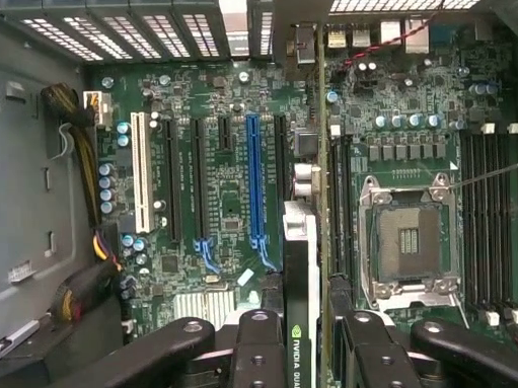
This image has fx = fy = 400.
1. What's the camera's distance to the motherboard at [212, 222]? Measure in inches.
11.7
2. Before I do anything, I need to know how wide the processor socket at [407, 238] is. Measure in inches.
3.0
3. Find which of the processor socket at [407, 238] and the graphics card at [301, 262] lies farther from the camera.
processor socket
